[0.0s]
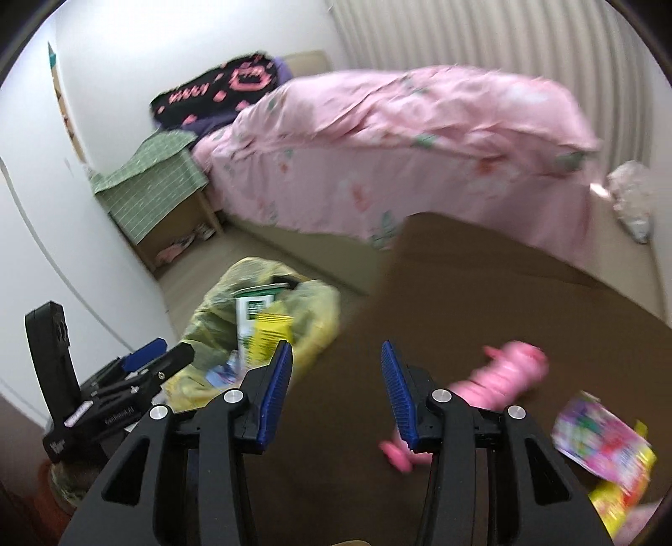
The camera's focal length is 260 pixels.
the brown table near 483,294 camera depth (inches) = 9.6
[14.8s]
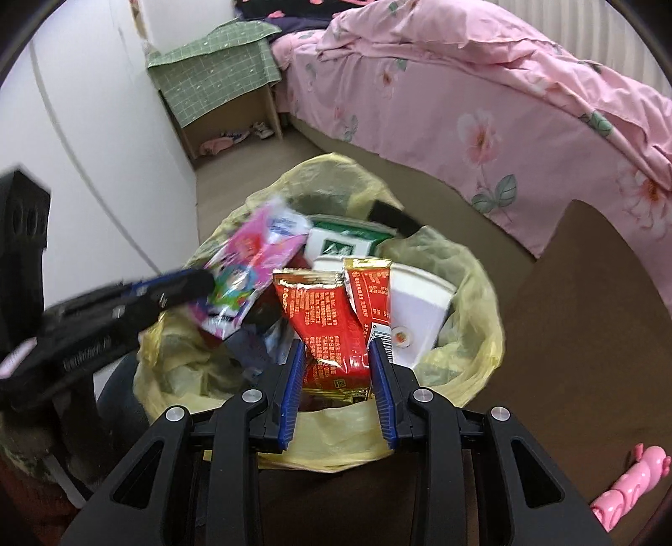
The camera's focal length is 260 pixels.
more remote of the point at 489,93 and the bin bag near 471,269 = point at 489,93
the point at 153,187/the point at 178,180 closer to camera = point at 153,187
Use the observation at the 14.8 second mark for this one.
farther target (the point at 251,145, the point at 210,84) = point at 251,145
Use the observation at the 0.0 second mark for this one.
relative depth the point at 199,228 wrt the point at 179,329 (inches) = 22.8
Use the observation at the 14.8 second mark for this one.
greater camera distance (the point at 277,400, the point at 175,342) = point at 175,342
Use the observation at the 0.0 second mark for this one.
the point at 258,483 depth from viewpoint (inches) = 6.2
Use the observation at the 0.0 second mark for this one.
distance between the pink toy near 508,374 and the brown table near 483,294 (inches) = 4.1
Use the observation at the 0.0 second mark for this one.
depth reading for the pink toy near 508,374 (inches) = 6.3
